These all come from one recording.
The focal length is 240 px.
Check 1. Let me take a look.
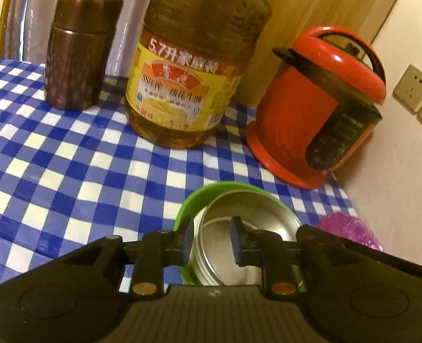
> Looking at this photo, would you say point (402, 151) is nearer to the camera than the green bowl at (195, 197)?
No.
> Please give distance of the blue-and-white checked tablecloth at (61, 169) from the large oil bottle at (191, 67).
21.3 centimetres.
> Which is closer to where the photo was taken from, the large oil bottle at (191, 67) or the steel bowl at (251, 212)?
The steel bowl.
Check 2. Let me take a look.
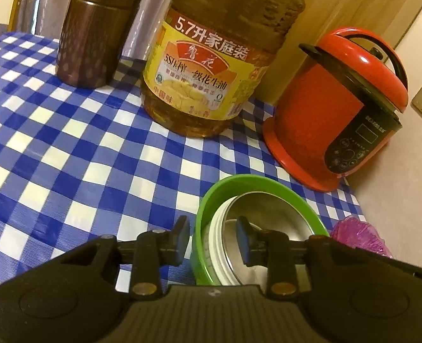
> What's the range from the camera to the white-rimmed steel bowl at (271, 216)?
21.4 centimetres.
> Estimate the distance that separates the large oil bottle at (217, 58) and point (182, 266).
23.2 centimetres.
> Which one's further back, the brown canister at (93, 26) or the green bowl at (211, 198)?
The brown canister.
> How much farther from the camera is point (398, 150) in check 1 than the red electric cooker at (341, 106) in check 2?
7.8 centimetres.
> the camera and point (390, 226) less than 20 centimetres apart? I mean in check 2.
No.
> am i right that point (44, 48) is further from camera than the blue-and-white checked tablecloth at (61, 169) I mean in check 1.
Yes.
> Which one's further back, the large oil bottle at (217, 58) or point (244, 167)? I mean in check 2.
Point (244, 167).
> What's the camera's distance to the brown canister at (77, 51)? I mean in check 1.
27.9 centimetres.
